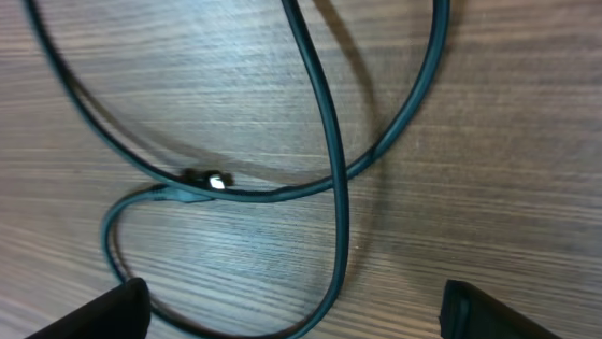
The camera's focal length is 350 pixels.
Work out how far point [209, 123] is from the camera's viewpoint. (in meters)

Approximately 0.172 m.

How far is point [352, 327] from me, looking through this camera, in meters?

0.181 m or so.

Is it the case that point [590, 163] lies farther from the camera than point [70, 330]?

yes

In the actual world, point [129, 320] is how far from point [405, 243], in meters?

The distance is about 0.115 m.

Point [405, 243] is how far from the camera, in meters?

Looks like 0.156 m.

